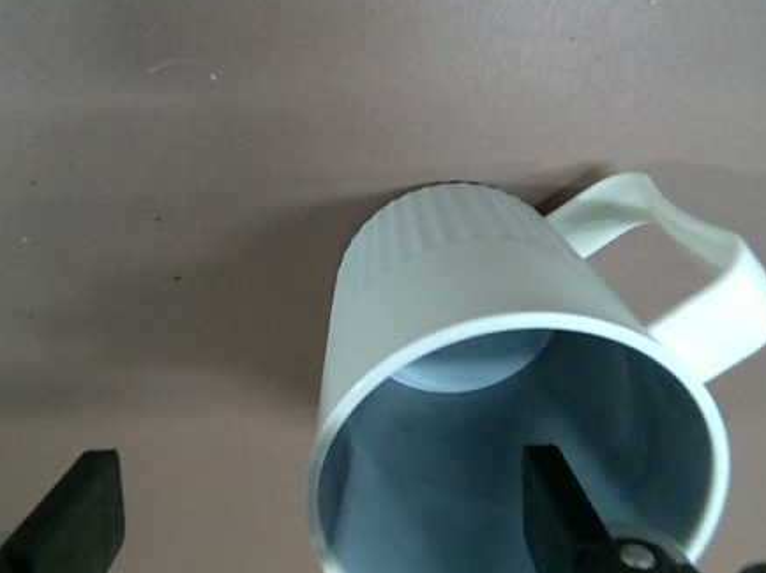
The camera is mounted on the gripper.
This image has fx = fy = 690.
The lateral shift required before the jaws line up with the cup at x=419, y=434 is 26mm right.
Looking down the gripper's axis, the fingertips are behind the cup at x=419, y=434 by 44mm.
